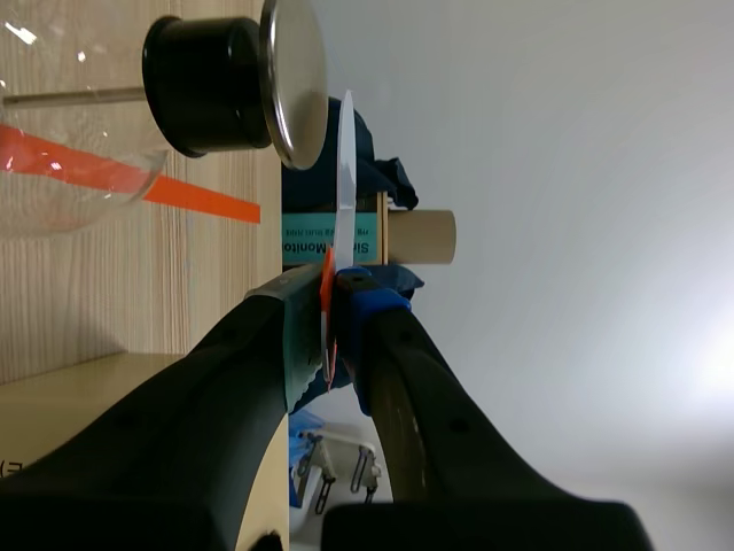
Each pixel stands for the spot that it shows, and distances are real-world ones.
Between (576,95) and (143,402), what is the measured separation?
104.4cm

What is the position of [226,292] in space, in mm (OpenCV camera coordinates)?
(-130, 17, 396)

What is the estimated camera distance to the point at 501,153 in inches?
40.42

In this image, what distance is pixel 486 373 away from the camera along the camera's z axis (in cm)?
162.6

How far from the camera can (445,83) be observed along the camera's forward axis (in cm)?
94.4

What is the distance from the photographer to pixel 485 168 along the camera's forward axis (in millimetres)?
1057

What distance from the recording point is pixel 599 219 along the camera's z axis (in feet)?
3.63

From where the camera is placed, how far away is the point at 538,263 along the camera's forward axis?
48.43 inches

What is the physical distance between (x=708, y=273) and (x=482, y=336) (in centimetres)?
64.8

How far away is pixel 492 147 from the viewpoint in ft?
3.35

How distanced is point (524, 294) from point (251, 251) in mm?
1042

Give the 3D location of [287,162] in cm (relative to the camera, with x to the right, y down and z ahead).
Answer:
(-2.3, -2.9, 12.0)

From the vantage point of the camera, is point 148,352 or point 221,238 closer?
point 148,352

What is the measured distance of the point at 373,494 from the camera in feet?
7.79

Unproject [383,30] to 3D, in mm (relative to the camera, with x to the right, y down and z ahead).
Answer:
(19, -487, 895)

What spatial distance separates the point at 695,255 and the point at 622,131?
43.4 centimetres

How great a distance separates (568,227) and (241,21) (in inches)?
45.14

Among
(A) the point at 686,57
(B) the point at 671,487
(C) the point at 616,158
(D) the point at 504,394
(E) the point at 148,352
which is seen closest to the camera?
(E) the point at 148,352

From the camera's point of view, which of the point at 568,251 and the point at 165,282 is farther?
the point at 568,251

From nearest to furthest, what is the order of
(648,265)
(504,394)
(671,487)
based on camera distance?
(648,265) < (504,394) < (671,487)

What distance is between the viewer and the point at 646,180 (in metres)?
1.02

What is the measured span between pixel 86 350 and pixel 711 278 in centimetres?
141.8

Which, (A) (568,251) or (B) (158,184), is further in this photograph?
(A) (568,251)
